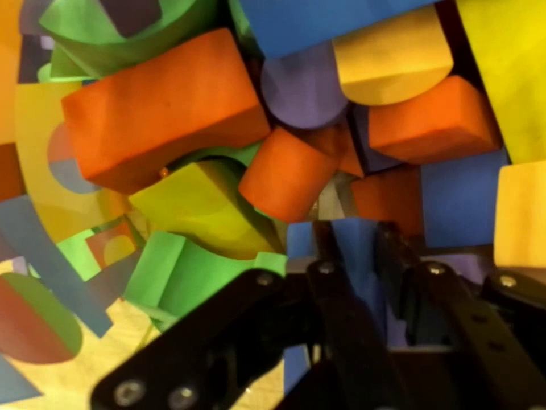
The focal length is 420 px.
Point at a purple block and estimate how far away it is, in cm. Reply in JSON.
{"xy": [306, 100], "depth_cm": 16.9}
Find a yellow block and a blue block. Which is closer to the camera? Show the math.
Yellow block: pixel (394, 60), depth ≈ 14.3 cm
Blue block: pixel (460, 180), depth ≈ 17.4 cm
Compare the depths: 14.3 < 17.4
Closer: yellow block
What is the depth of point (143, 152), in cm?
16.3
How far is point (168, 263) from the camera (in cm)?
19.5
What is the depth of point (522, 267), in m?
0.133
